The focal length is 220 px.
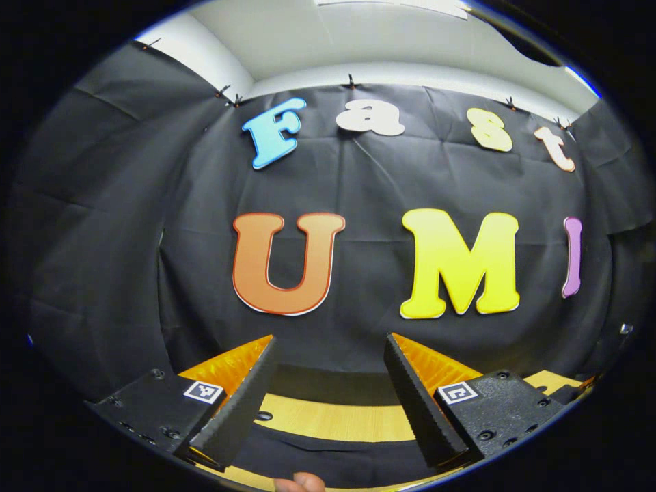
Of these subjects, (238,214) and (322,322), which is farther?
(238,214)

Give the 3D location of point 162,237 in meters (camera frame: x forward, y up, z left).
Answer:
(0.631, 0.039, 0.604)

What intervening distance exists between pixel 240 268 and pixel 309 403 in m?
0.561

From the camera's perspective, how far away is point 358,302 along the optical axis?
575mm

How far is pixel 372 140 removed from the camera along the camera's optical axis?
681 millimetres

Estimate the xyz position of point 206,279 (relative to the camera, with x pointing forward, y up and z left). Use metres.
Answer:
(0.632, -0.120, 0.401)

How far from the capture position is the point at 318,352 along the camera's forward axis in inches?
22.16

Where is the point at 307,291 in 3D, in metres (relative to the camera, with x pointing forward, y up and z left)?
(0.603, -0.145, 0.058)

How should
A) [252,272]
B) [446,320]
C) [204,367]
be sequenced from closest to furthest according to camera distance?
1. [204,367]
2. [446,320]
3. [252,272]

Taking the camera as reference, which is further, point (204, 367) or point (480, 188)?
point (480, 188)

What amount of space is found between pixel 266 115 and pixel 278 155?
30.5 centimetres

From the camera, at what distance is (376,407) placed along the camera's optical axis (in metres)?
0.503

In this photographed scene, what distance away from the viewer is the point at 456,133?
63.7 centimetres

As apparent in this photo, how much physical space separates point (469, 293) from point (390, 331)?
26.0cm

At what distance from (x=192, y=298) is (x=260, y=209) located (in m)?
0.411

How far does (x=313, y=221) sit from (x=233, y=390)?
1.950 ft

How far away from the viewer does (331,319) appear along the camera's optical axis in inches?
22.74

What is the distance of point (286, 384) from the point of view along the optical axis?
56.7 centimetres

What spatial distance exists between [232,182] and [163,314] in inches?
23.88

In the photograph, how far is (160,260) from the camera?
0.614 metres

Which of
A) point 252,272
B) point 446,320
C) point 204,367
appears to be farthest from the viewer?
point 252,272

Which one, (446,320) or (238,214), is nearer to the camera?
(446,320)

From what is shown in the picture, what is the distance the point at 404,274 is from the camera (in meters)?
0.571
